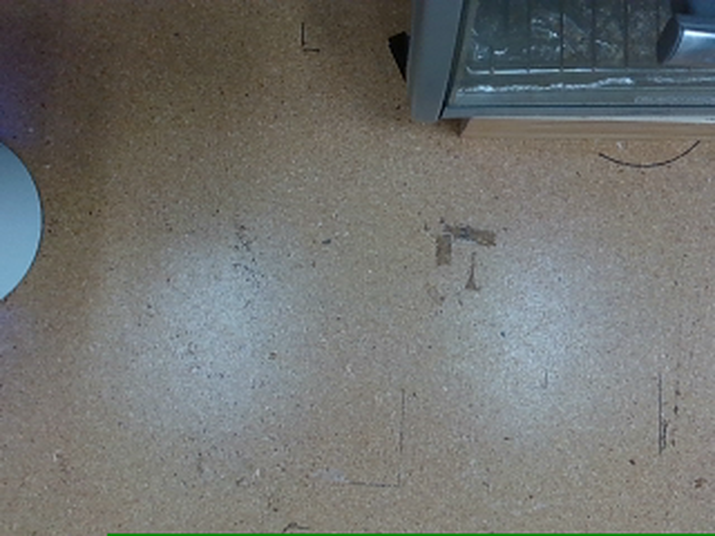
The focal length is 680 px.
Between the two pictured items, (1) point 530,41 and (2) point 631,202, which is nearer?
(1) point 530,41

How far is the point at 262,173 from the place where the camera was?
519mm

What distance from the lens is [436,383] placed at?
0.517 metres

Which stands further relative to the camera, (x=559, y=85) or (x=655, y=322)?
(x=655, y=322)

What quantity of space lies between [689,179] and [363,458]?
0.323m

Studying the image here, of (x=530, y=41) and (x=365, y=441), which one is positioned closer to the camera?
(x=530, y=41)

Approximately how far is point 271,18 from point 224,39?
0.126 feet

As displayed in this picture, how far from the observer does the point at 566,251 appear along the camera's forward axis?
517mm

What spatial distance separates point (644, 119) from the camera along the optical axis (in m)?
0.448

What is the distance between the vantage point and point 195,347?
1.698 ft

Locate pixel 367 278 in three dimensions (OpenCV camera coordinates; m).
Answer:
(0.000, 0.010, 0.518)

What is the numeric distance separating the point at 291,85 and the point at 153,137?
0.366ft

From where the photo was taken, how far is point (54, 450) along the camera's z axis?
51.8 cm

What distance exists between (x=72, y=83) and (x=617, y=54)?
15.38 inches

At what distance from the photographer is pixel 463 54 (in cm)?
35.5

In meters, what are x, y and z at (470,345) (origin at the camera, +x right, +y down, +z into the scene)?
(0.077, 0.060, 0.517)

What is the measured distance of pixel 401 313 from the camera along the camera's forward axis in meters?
0.517

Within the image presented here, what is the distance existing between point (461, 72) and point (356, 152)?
15.5cm

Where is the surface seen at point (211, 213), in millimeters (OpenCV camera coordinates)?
(-119, -39, 519)

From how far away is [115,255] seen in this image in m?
0.519

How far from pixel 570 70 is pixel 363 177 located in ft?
0.543
